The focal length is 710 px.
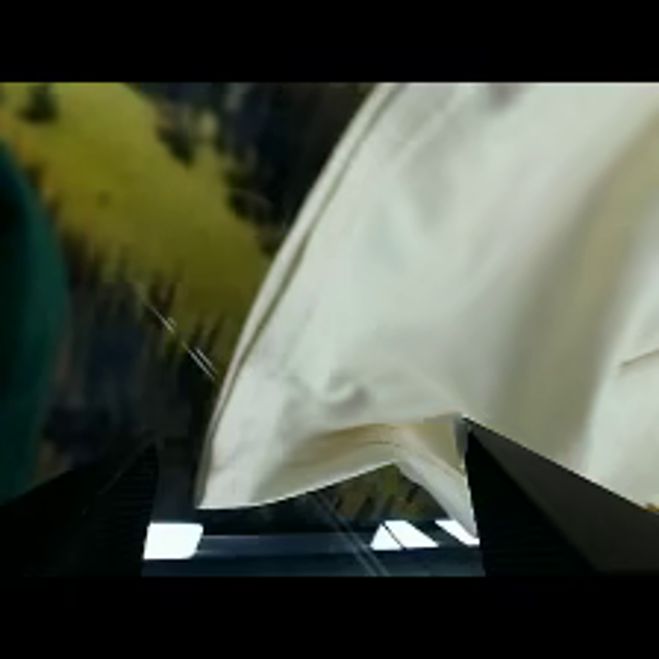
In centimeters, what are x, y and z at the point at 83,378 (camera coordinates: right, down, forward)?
(-7.6, 1.3, 23.9)

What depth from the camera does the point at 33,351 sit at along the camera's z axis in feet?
0.742

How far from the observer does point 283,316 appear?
268mm

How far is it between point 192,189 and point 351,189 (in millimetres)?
61

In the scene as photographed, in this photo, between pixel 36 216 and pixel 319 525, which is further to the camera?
pixel 319 525

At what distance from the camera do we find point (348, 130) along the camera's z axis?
247 mm

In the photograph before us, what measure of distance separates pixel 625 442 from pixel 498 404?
0.414 ft

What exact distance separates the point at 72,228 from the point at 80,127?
0.099 feet

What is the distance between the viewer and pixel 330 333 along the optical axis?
284mm

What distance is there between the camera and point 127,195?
219mm

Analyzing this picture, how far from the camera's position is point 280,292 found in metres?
0.263

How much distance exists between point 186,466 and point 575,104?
0.215 m

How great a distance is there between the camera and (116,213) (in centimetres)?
22.0

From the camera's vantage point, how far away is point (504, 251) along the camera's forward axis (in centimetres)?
31.0

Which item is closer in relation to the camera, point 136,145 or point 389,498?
point 136,145

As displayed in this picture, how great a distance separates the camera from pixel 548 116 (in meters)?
0.287

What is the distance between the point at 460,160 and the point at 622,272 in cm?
12.9

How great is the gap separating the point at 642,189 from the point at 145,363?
0.809 feet

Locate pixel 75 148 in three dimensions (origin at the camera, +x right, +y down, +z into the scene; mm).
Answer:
(-67, -56, 205)

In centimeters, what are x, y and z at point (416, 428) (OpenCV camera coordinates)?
(5.1, 4.1, 33.2)

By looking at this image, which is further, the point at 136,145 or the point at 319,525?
the point at 319,525
